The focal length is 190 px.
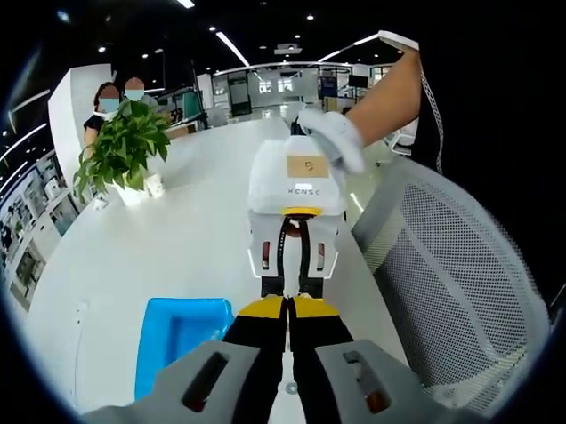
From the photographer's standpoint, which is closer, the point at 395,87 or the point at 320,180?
the point at 320,180

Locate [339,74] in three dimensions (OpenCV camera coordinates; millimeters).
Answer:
(1674, -4156, 4351)

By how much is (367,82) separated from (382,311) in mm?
5399

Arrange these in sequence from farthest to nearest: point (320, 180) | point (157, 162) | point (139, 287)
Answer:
1. point (157, 162)
2. point (139, 287)
3. point (320, 180)

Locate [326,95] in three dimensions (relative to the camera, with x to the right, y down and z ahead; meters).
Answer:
(1.263, -3.463, 4.704)

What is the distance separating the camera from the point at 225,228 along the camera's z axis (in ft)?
1.213

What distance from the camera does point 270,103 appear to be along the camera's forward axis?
492.6 centimetres

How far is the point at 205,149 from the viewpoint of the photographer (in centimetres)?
88.8

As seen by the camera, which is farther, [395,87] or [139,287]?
[139,287]

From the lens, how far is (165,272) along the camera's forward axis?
0.920 feet

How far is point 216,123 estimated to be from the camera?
343.9 cm

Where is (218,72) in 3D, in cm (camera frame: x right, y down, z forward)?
(-195.9, -417.9, 424.1)

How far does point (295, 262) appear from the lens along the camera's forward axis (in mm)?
287

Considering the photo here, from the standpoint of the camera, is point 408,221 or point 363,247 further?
point 363,247

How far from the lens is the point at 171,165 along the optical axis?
29.93 inches

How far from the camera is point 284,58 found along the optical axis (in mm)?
4127

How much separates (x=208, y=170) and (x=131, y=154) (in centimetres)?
29.6

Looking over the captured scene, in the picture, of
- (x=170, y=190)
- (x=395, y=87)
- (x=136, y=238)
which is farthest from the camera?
(x=170, y=190)

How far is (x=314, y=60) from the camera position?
4.168 m

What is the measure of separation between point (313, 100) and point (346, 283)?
581.6cm

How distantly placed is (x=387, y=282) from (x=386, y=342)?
112mm

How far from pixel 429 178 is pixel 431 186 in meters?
0.011

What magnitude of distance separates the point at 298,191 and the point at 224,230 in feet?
0.869
